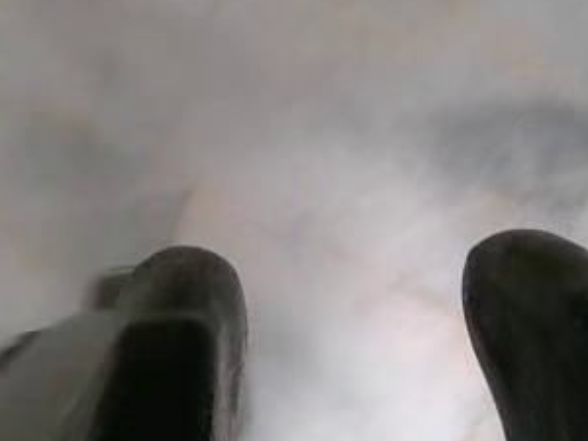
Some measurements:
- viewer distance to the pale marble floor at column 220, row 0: 624 millimeters
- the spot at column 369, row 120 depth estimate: 627 millimeters
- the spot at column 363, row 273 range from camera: 627 millimeters
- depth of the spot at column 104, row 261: 623 millimeters
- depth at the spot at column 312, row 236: 626 millimeters
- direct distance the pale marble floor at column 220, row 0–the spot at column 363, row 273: 242 millimeters
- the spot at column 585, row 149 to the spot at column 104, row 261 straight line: 388 millimeters
